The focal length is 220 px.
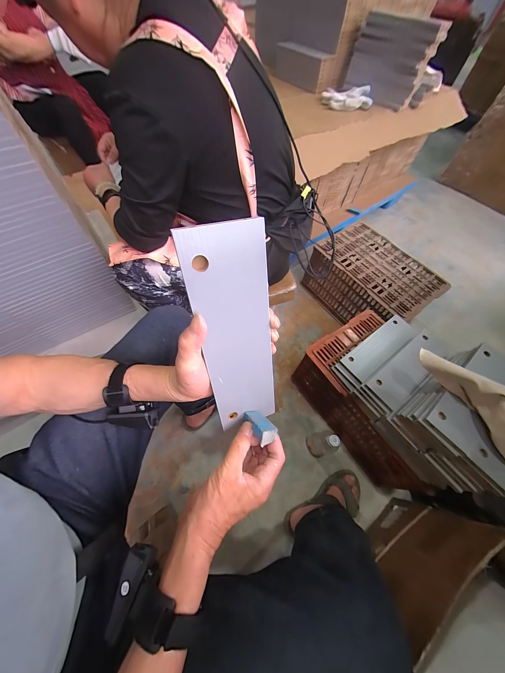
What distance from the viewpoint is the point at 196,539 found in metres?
0.239

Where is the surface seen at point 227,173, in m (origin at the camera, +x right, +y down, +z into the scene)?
(-0.050, -0.321, 0.443)

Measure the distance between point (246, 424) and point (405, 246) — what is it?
141.1 centimetres

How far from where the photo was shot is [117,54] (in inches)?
14.24

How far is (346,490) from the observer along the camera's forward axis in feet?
2.217

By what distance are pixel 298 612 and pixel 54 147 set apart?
1978 millimetres

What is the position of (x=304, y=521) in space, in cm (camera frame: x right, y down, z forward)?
(13.3, 46.8, 57.0)

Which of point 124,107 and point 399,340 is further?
point 399,340

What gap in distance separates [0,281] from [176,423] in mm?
600

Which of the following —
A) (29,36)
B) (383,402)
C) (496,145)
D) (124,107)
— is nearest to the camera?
(124,107)

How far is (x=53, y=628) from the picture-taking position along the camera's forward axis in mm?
212

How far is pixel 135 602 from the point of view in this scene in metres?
0.231

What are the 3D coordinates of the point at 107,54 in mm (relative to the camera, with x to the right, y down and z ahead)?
(-243, -472, 377)

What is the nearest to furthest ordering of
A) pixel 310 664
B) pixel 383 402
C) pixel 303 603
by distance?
pixel 310 664 → pixel 303 603 → pixel 383 402

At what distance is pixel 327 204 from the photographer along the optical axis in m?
1.083

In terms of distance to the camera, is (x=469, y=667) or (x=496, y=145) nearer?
(x=469, y=667)

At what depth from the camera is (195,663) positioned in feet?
0.799

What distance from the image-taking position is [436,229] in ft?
4.244

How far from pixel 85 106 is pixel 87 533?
181.4 centimetres

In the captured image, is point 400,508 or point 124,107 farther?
point 400,508

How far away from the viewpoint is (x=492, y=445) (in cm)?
40.5

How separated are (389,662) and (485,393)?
15.76 inches

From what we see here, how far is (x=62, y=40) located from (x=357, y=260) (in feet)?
4.687
